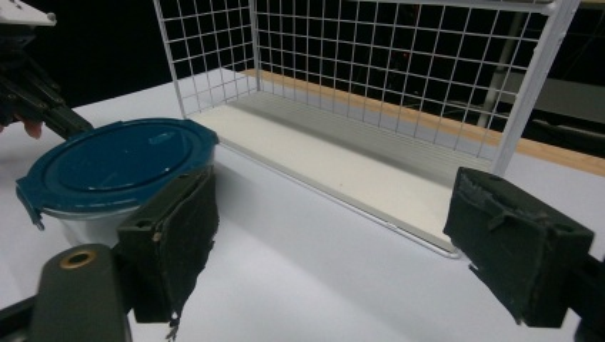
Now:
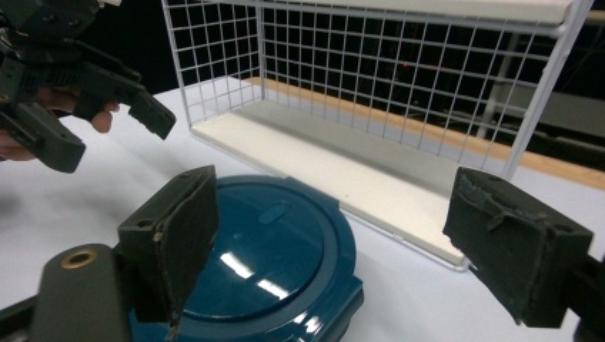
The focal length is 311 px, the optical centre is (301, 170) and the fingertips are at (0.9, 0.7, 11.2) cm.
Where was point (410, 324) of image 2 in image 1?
[403, 310]
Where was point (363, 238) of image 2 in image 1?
[355, 226]
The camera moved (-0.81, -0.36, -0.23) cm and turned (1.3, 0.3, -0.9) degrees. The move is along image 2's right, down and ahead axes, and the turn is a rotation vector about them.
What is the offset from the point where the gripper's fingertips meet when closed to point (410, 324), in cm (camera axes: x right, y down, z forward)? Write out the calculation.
In image 1: (403, 310)
Lens distortion: small
Without the rotation = (403, 310) rotated by (-1.3, -0.3, 0.9) degrees = (400, 320)
Shift in x = 400 - 410 = -10 px
Pixels from centre = 400 - 301 = 99 px
Depth = (focal length * move right - pixels from centre * move ahead) / shift = (311 * (-0.81) - 99 * (-0.23)) / (-10) = (-251.91 - (-22.77)) / (-10) = -229.14 / (-10) = 22.9 cm
Right of the camera = (x - centre x) * depth / focal length = (410 - 301) * 22.9 / 311 = 8.0 cm
Down from the camera = (y - centre y) * depth / focal length = (324 - 170) * 22.9 / 311 = 11.3 cm
Offset = (right, down, depth) - fingertips = (8.0, 11.3, 22.9) - (0.9, 0.7, 11.2) = (7.1, 10.6, 11.7) cm
Between the fingers? no
